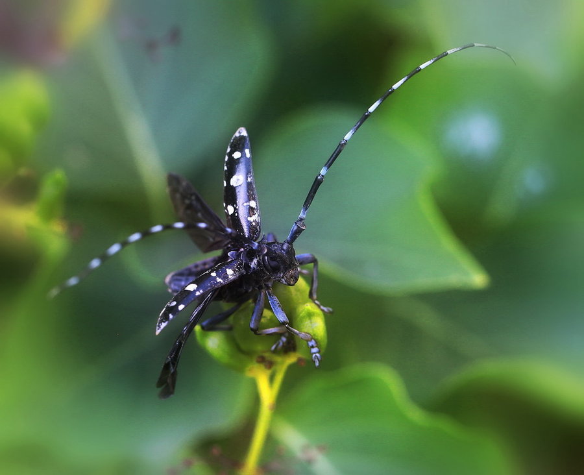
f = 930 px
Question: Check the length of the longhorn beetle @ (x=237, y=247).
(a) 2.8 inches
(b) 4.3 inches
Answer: (a) 2.8 inches

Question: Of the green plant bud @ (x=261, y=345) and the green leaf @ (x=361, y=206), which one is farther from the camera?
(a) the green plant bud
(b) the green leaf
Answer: (b) the green leaf

